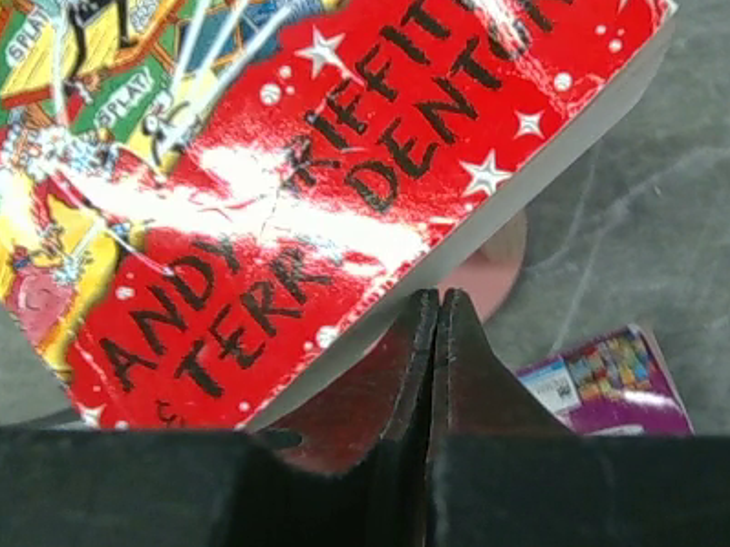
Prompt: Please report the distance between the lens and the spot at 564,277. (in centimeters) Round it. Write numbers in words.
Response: Forty-nine centimetres.

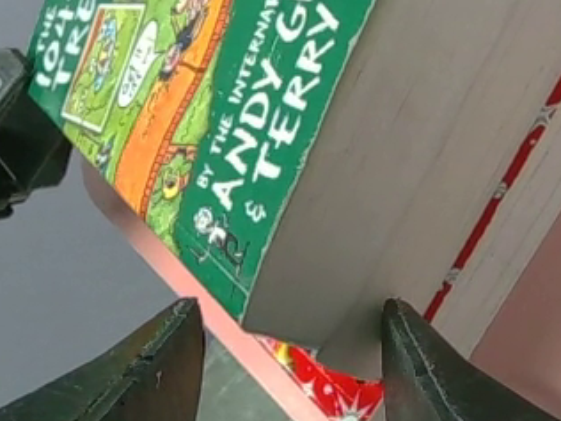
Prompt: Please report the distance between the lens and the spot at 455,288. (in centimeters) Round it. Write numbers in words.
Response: Fifteen centimetres.

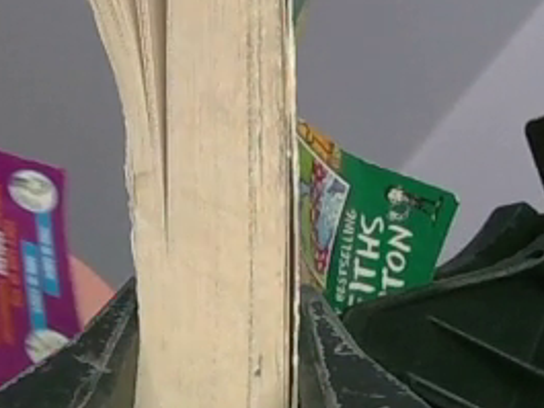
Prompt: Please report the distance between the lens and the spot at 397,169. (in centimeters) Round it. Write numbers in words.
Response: Ninety-four centimetres.

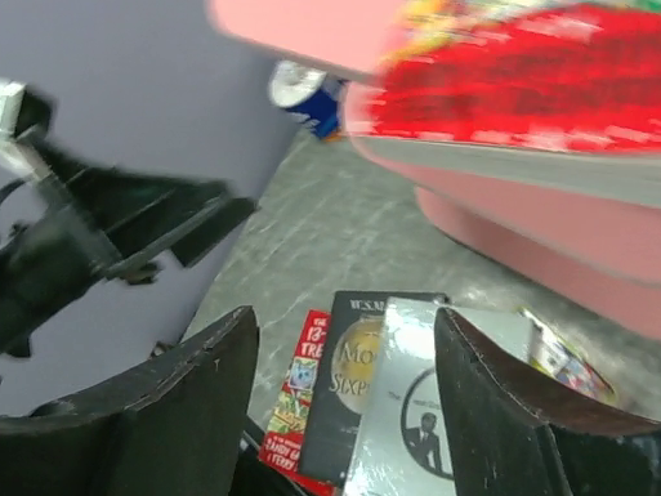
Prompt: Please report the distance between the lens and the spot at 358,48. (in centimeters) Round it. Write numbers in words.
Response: Twenty-six centimetres.

